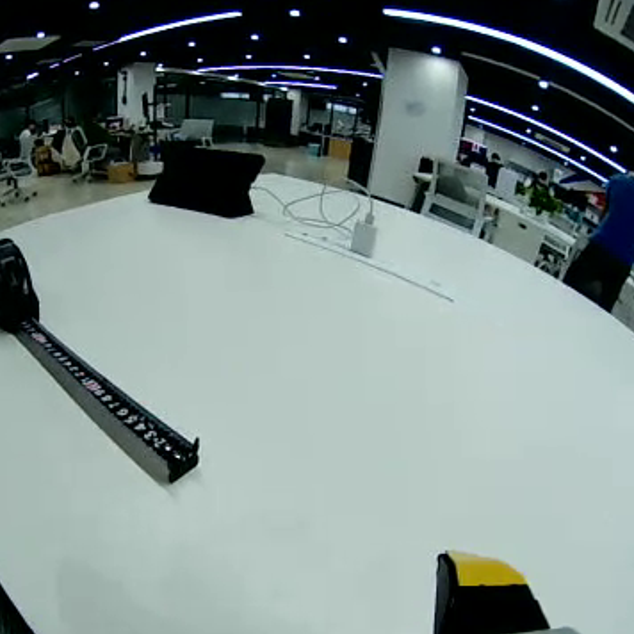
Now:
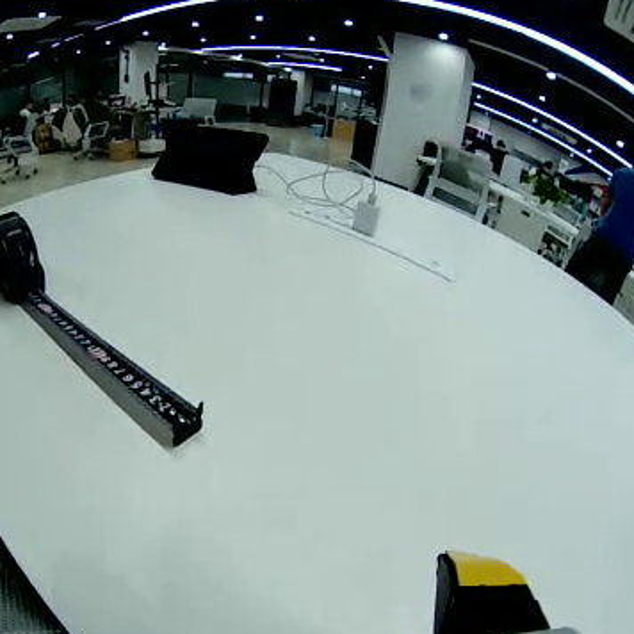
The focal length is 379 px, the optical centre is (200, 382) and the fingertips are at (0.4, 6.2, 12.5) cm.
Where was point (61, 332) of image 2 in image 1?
[55, 363]
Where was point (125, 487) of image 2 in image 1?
[120, 524]
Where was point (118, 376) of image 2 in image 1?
[112, 410]
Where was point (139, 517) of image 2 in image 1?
[135, 554]
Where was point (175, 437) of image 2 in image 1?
[170, 474]
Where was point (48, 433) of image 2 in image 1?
[42, 468]
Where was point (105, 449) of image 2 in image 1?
[100, 485]
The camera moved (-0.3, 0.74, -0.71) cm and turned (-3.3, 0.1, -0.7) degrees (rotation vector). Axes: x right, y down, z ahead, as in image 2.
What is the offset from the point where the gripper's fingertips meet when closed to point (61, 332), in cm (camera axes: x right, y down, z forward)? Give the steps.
In image 1: (55, 363)
Lens distortion: small
Corrected for the turn = (55, 363) rotated by (3.3, -0.1, 0.7) degrees = (54, 339)
Parallax in x = 54 − 61 = -7 px, too small to triangulate
Depth ≈ 30.5 cm
Right of the camera ≈ -11.8 cm
Down from the camera ≈ -4.3 cm
Offset = (right, down, depth) − fingertips = (-11.8, -4.3, 30.5) − (0.4, 6.2, 12.5) = (-12.2, -10.5, 18.0) cm
Is that point where the fingertips would close? no
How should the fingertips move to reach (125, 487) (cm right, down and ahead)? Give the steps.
In image 1: (120, 524)
Lens distortion: too large to triangulate
Depth ≈ 21.5 cm
Right of the camera ≈ -4.4 cm
Down from the camera ≈ 6.2 cm
Offset = (right, down, depth) − fingertips = (-4.4, 6.2, 21.5) − (0.4, 6.2, 12.5) = (-4.8, 0.0, 9.0) cm
Is that point where the fingertips would close? no
